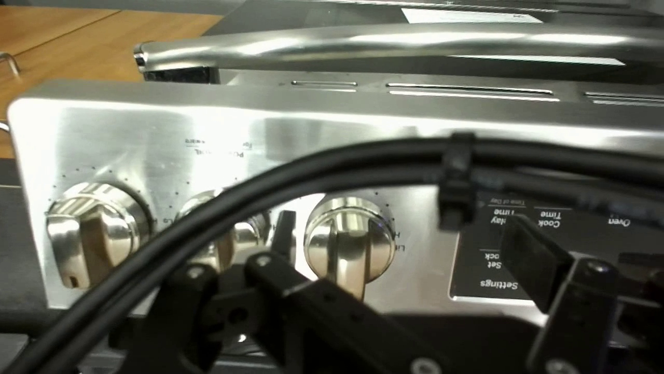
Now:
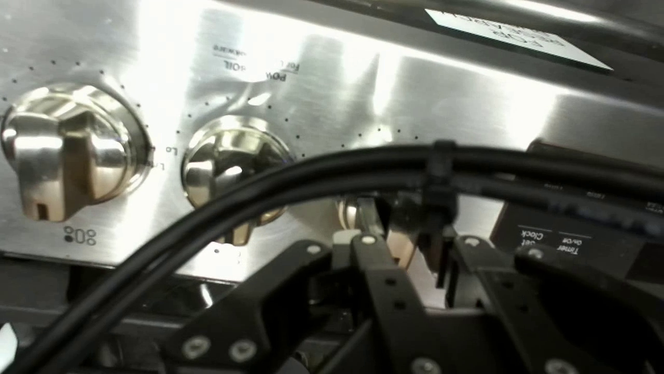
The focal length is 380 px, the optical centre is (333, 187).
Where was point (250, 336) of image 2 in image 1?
on the gripper
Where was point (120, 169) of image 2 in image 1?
[128, 241]
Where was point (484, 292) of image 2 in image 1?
on the gripper
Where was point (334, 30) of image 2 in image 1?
[272, 113]
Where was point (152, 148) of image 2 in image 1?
[154, 221]
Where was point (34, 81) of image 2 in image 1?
[67, 184]
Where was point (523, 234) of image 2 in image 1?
[485, 257]
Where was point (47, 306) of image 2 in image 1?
[91, 352]
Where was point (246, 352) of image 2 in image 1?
on the gripper
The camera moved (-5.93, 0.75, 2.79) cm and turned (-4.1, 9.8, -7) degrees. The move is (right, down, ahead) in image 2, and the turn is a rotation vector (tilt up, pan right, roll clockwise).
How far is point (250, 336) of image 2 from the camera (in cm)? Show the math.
Match in image 1: it moves with the camera, so can't triangulate
Estimated depth: about 8.6 cm
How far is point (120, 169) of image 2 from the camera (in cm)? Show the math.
Match in image 1: (128, 241)
Lens distortion: small
Corrected for the turn = (128, 241) rotated by (4.1, -9.8, 7) degrees = (32, 186)
Disparity in x = 32 - 120 = -88 px
Pixels from centre = 32 - 333 = -301 px
Depth = (focal length * move right - pixels from centre * move ahead) / disparity = (380 * (-5.93) - (-301) * 2.79) / (-88) = (-2253.4 - (-839.79)) / (-88) = -1413.61 / (-88) = 16.1 cm
